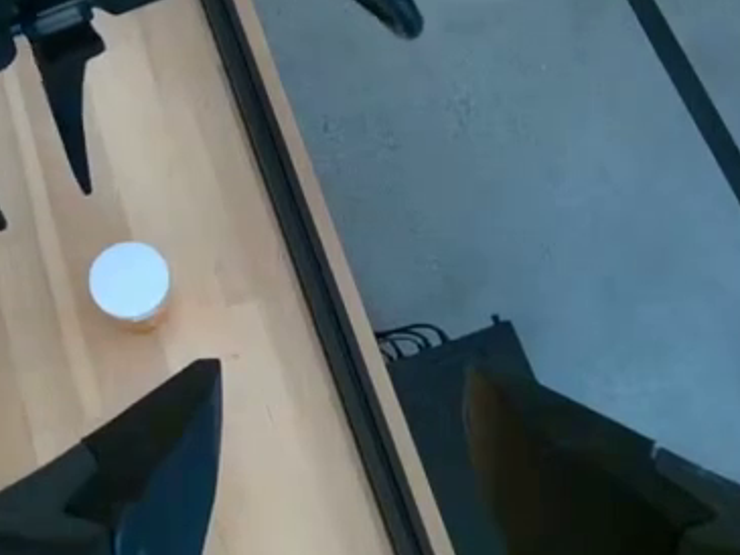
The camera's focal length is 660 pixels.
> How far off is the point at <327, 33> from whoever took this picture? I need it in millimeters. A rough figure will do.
1551 millimetres
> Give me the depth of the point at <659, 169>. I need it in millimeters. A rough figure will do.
1679 millimetres
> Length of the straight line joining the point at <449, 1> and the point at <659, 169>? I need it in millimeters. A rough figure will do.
656 millimetres
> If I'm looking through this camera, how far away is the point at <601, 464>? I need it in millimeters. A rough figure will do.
73 millimetres
